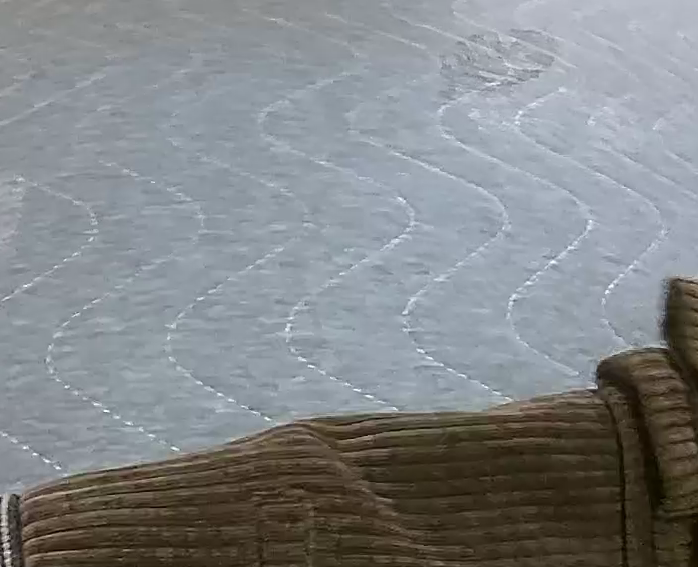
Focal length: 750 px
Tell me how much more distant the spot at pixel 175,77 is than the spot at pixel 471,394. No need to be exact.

120 millimetres.

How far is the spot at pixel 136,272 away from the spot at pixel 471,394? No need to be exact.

157 millimetres.

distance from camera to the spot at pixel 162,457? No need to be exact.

272 millimetres.

